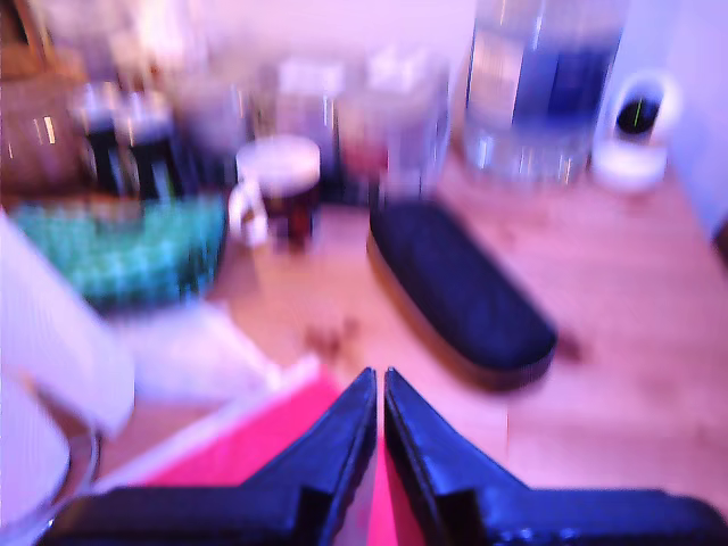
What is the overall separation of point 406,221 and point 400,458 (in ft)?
1.284

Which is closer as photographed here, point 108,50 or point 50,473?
point 50,473

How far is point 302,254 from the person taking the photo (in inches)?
20.49

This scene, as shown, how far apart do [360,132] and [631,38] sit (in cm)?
33.6

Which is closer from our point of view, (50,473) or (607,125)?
(50,473)

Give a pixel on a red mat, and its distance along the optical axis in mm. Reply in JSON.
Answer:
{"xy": [251, 449], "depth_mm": 347}

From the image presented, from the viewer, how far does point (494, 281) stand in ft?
1.334

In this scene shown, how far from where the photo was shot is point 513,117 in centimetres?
55.6

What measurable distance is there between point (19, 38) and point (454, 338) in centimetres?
70.6

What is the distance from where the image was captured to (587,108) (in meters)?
0.556

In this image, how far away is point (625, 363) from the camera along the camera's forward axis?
40.2cm

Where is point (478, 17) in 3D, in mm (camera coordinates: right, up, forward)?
(114, 275, 550)

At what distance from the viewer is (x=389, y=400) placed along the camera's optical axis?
110 millimetres

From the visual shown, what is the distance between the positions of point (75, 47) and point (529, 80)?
0.573 m

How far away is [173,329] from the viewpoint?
0.435 metres

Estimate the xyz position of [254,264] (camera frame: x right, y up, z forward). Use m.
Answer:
(-0.116, 0.011, 0.508)

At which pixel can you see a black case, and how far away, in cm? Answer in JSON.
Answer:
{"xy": [461, 290], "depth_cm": 40.4}

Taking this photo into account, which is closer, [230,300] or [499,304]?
[499,304]

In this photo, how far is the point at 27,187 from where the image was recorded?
602mm
